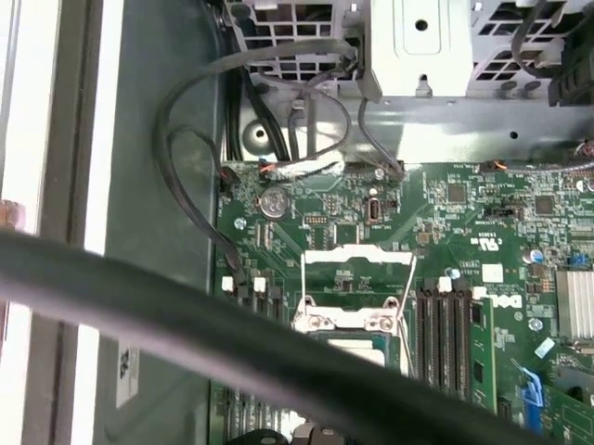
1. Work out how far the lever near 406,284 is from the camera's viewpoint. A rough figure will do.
24 cm
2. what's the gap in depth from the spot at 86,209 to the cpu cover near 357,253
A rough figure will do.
14 cm
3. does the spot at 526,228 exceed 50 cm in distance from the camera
no
